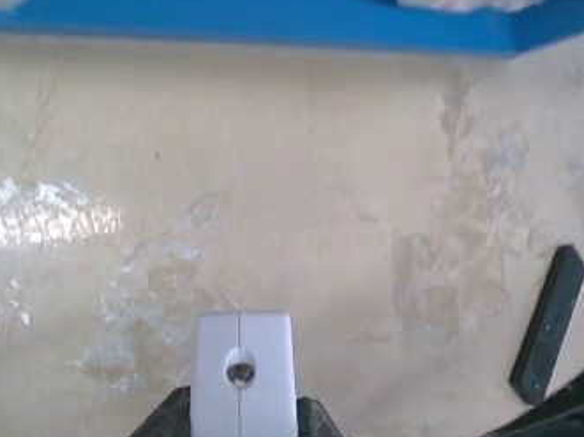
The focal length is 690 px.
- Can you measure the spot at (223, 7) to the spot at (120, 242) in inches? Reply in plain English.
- The distance separating the spot at (223, 7) and the spot at (120, 242) is roughly 5.5 inches.
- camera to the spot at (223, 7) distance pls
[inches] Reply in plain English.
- The camera sees the spot at (223, 7) at a depth of 15.0 inches.
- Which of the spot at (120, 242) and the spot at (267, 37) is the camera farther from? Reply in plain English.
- Of the spot at (120, 242) and the spot at (267, 37), the more remote from the camera is the spot at (267, 37).
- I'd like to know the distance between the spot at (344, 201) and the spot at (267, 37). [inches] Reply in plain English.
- The 3D distance between the spot at (344, 201) and the spot at (267, 37) comes to 4.3 inches.
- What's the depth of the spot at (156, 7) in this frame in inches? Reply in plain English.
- Relative to the camera, the spot at (156, 7) sits at a depth of 13.9 inches.
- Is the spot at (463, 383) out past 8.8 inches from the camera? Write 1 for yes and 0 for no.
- 1
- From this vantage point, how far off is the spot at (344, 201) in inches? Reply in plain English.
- In this image, the depth of the spot at (344, 201) is roughly 17.4 inches.
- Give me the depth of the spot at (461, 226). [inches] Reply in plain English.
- In this image, the depth of the spot at (461, 226) is roughly 20.7 inches.
